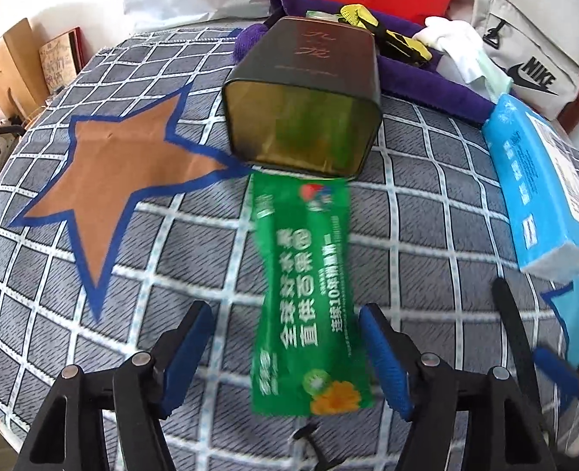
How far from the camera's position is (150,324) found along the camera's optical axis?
0.111 m

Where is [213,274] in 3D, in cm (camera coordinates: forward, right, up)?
(12.4, -3.7, -1.9)

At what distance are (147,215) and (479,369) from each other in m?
0.213

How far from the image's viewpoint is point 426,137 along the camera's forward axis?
0.613 feet

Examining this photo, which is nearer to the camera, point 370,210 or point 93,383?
point 93,383

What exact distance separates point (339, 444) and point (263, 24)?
1.041ft

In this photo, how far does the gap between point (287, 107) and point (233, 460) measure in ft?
0.555

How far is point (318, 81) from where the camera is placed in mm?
107

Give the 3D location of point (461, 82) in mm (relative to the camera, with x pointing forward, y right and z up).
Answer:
(226, 205, 183)

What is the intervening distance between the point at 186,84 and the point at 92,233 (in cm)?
15.5

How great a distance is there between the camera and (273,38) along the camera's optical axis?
0.131m

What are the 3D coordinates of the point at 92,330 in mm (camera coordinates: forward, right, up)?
(105, -105, -50)

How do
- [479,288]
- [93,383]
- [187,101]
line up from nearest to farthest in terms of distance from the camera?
[93,383], [479,288], [187,101]

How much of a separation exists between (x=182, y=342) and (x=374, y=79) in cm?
14.7

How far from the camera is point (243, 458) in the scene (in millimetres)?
87

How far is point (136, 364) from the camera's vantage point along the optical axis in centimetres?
6.6

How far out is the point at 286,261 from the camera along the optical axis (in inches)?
4.89

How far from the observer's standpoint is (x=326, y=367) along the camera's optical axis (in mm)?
106

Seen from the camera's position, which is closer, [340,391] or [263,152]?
[340,391]

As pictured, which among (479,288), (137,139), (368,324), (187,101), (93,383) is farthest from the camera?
(187,101)

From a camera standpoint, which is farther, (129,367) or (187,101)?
(187,101)

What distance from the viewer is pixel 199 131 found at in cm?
16.8

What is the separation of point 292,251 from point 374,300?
0.157 ft
